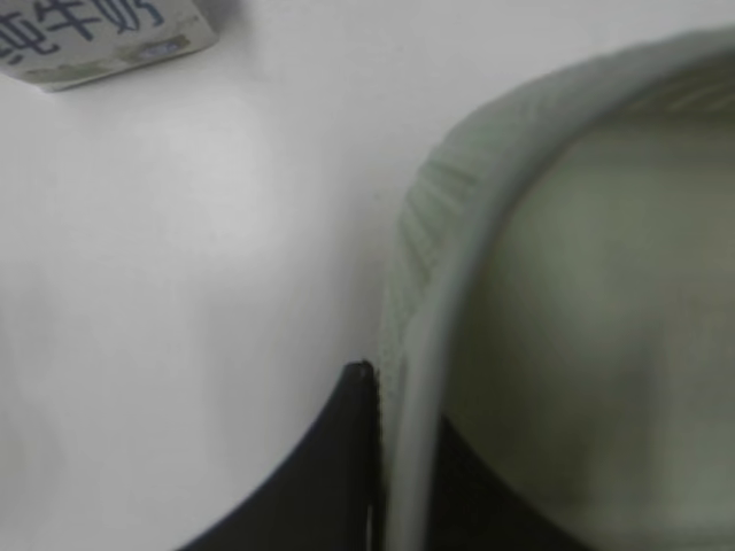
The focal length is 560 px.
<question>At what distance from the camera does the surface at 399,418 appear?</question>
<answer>9.4 cm</answer>
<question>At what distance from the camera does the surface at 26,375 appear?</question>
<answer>21.1 cm</answer>
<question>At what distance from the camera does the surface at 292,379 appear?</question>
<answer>22.4 cm</answer>
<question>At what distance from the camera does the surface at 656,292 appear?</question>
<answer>20.0 cm</answer>
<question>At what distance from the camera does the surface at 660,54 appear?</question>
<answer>21.4 cm</answer>
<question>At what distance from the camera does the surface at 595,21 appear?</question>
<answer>21.6 cm</answer>
